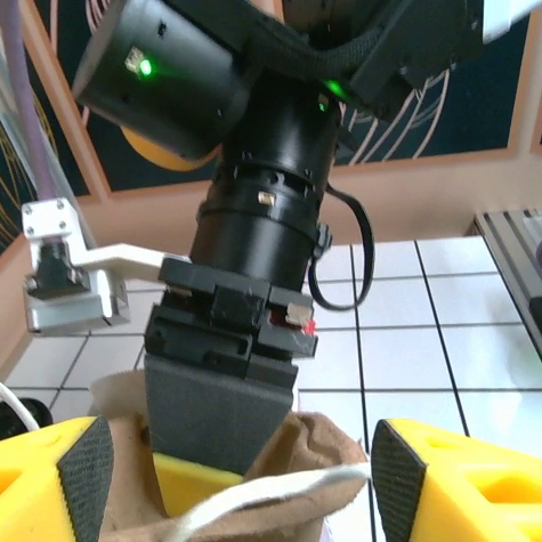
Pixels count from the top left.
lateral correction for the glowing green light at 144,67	Left by 3.6 cm
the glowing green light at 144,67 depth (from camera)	16.9 cm
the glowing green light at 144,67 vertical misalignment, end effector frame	Up by 6.7 cm
